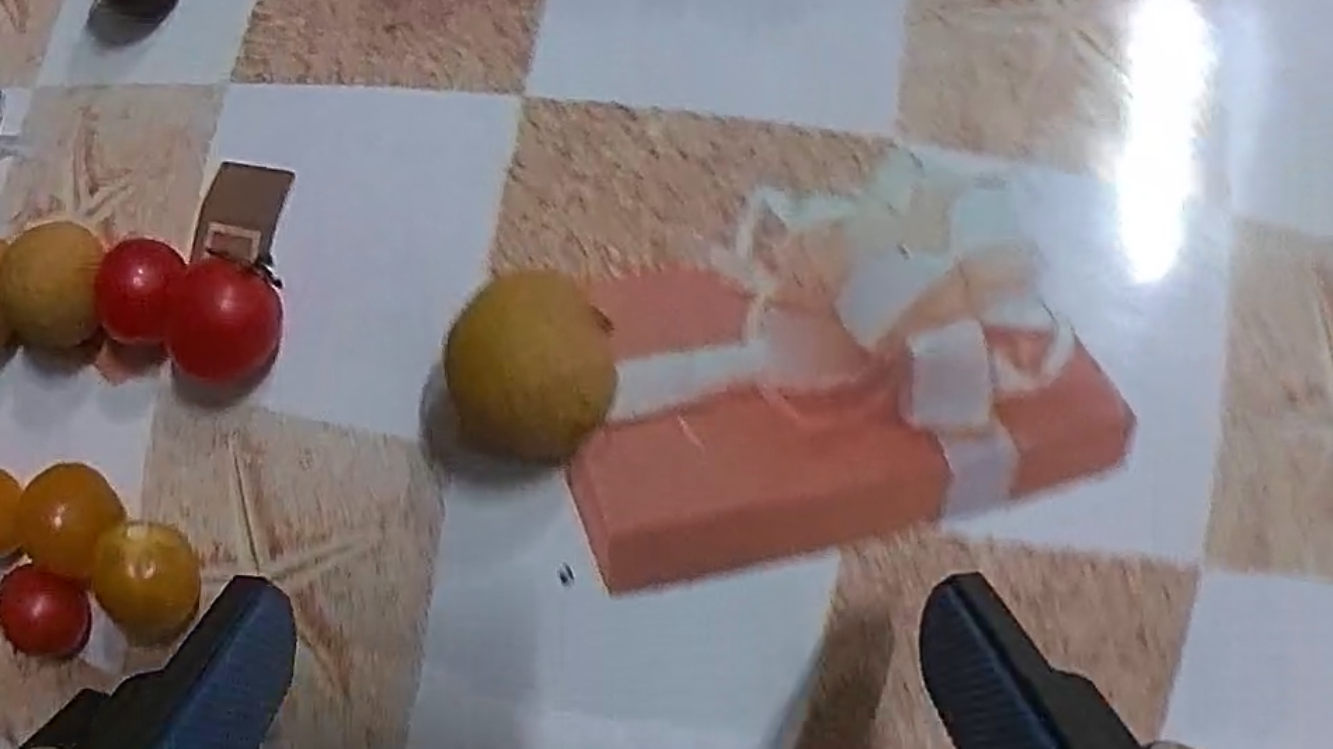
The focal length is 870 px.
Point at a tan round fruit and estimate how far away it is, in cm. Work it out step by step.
Pixel: (528, 349)
Endpoints: (530, 271), (530, 460)
Size in the image = 460 - 271 = 189 px
Actual size ~ 2.8 cm
Distance = focal length * actual size / size in the image = 870 * 2.8 / 189 = 12.9 cm
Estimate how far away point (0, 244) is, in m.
0.155
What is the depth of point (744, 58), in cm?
14.6
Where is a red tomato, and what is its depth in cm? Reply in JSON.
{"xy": [138, 274], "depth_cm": 14.4}
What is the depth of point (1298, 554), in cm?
11.8
